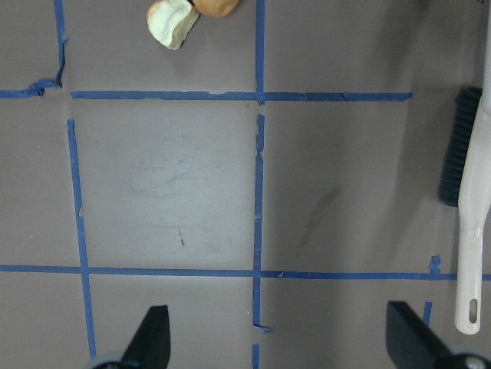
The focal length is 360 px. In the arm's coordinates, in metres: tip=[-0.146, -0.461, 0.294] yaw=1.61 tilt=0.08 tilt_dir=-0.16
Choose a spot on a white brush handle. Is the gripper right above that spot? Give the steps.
White brush handle: at (474, 195)
Spot straight below the gripper: (262, 184)
Error right in the picture: about 0.236 m
Error up in the picture: about -0.005 m
Picture right, in the arm's axes = (cos(yaw), sin(yaw)) = (cos(1.61), sin(1.61)) = (-0.039, 0.999)
Picture up, in the arm's axes = (-sin(yaw), cos(yaw)) = (-0.999, -0.039)
Move = error right * picture right + error up * picture up = 0.236 * (-0.039, 0.999) + (-0.005) * (-0.999, -0.039) = (-0.004, 0.236) m
Goal = tip + move = (-0.146, -0.461) + (-0.004, 0.236) = (-0.150, -0.225) m
Distance to move = sqrt((-0.004)^2 + 0.236^2) = 0.236 m
Lined up (within 0.02 m)? 0.236 >= 0.02, so no
